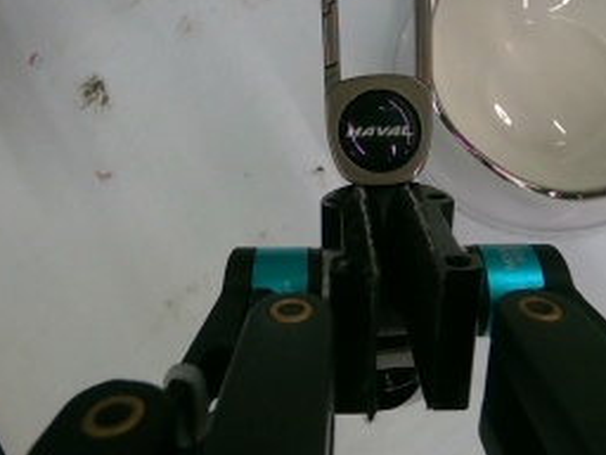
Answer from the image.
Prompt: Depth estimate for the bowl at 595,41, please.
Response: Roughly 255 millimeters from the viewpoint.

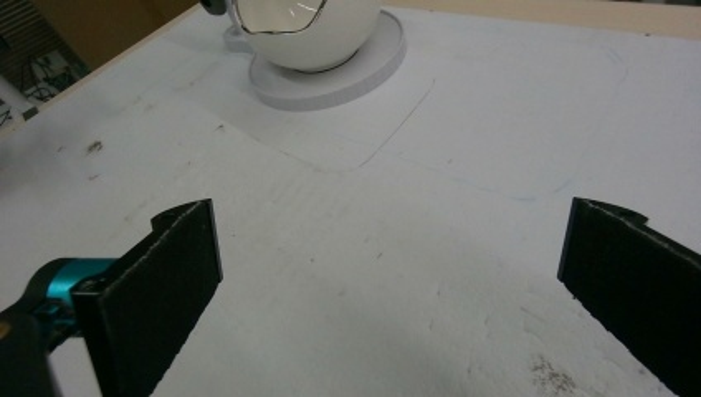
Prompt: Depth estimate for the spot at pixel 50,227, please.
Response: Roughly 323 millimeters from the viewpoint.

